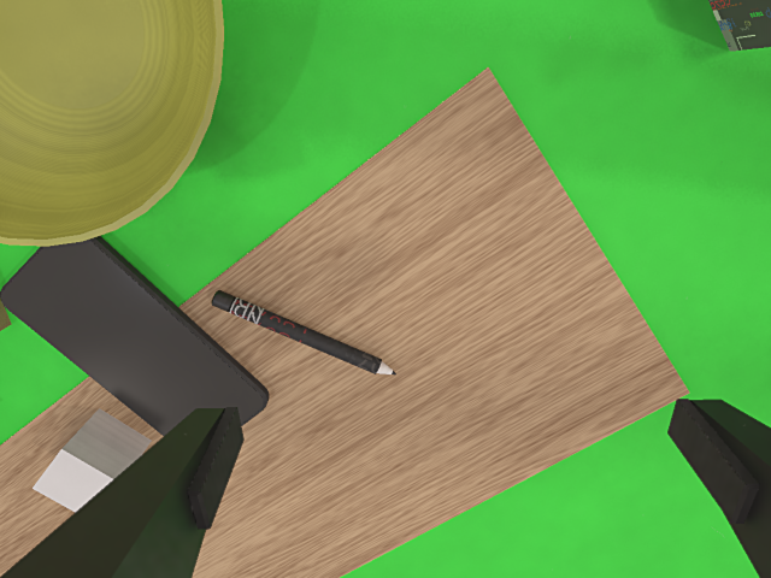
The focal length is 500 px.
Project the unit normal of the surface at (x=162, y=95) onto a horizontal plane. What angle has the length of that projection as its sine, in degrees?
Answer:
35°
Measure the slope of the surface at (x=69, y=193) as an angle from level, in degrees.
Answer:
52°
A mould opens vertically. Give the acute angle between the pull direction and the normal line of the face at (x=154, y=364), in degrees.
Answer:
0°
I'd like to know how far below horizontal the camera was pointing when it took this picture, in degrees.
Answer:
68°
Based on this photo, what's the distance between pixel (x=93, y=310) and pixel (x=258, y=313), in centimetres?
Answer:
9 cm
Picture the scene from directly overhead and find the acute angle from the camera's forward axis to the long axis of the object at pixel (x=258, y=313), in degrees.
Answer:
67°
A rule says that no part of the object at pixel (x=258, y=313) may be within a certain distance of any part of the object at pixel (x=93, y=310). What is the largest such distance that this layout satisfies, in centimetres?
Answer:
2 cm
